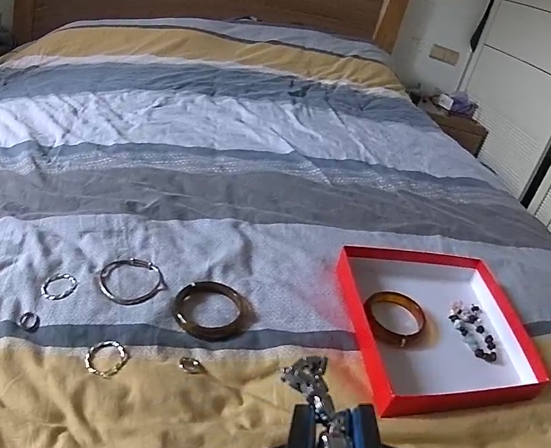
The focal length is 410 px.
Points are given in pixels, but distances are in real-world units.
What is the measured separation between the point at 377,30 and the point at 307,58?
578 mm

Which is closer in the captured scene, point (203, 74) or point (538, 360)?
point (538, 360)

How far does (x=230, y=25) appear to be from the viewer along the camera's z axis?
59.04 inches

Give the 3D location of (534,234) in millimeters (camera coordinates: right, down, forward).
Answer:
(511, 0, 689)

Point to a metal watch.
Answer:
(322, 395)

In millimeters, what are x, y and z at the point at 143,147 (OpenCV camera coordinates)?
(-239, -145, 697)

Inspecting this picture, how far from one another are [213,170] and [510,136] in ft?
5.167

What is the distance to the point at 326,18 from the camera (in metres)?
1.735

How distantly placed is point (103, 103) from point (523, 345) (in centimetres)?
95.9

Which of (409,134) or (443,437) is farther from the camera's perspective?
(409,134)

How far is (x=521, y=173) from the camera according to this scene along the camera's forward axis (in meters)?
1.567

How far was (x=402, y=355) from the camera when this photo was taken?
0.387 metres

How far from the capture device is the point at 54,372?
0.304m

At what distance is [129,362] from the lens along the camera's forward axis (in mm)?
332

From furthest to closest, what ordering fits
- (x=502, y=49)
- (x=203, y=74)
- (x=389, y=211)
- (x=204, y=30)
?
(x=502, y=49) > (x=204, y=30) > (x=203, y=74) > (x=389, y=211)

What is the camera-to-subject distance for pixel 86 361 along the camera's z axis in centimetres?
32.3

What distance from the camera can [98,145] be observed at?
68.4 cm

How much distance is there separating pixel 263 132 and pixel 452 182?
16.37 inches
